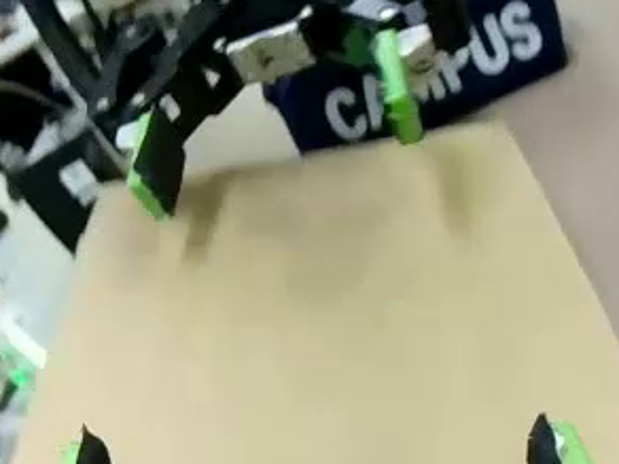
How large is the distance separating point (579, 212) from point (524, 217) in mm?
132

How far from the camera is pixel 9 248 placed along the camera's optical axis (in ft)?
2.25

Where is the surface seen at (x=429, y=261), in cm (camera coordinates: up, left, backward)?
(-1.1, -4.2, -27.2)

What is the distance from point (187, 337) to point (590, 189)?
0.779ft

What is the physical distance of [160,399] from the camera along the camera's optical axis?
0.839ft

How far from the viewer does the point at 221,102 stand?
0.33 meters

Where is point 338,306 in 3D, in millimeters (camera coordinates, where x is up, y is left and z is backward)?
(-26, -10, -268)

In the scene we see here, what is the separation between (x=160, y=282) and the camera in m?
0.31

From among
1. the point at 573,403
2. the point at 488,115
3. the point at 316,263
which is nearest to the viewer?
the point at 573,403

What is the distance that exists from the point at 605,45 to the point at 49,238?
0.54 metres

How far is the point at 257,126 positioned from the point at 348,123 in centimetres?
16.9

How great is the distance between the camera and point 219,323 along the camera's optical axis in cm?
27.9

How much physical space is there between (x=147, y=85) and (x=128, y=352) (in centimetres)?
10.2

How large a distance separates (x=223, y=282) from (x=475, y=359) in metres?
0.11

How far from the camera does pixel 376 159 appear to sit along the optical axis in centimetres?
33.7

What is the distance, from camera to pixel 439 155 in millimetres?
326

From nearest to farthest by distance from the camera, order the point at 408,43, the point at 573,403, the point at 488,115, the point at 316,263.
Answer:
the point at 573,403, the point at 408,43, the point at 316,263, the point at 488,115

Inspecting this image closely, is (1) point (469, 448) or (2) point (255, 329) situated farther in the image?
(2) point (255, 329)

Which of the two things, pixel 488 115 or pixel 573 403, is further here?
pixel 488 115

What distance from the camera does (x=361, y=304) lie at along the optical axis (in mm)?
265

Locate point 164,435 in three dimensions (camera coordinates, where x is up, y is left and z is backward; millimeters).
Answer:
(-66, 47, -242)

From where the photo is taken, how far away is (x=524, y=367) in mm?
219

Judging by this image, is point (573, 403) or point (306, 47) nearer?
point (573, 403)
